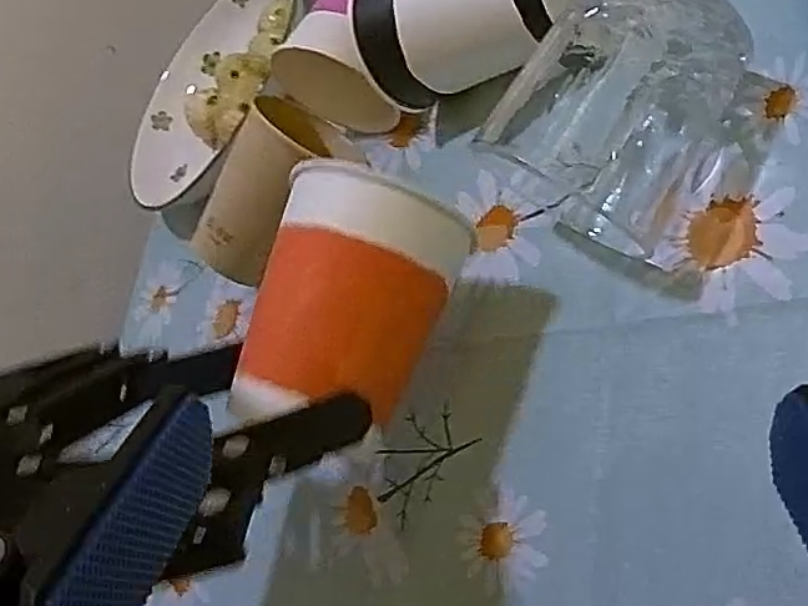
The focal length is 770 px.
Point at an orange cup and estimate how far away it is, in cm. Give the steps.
Position in the image: (357, 297)
Edge pixels: (261, 277), (432, 331)
Apparent size = sqrt((432 - 261)^2 + (331 - 277)^2) = 179 px
Real size ≈ 6.0 cm
Depth = focal length * real size / apparent size = 770 * 6.0 / 179 = 25.8 cm
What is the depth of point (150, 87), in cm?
87.5
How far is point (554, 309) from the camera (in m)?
0.287
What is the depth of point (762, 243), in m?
0.242
